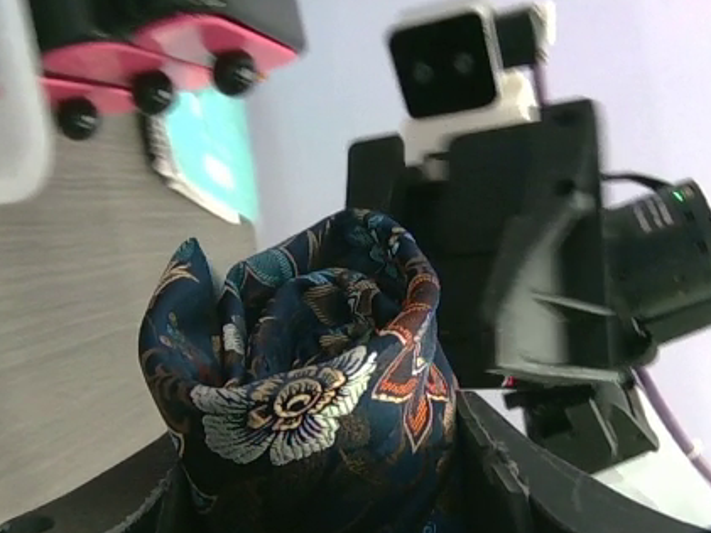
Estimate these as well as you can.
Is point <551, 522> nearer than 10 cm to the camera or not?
Yes.
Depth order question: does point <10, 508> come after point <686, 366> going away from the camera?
No.
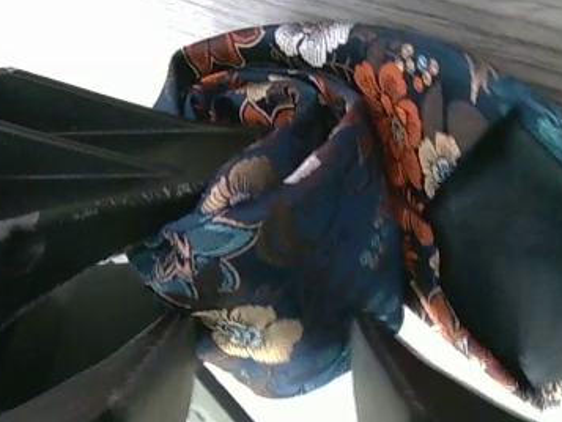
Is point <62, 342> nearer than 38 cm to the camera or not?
Yes.
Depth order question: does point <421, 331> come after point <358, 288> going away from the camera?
Yes.
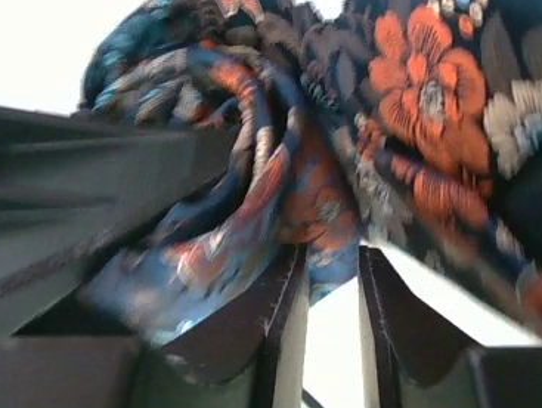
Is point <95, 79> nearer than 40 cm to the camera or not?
Yes.
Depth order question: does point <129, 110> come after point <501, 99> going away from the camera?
Yes.
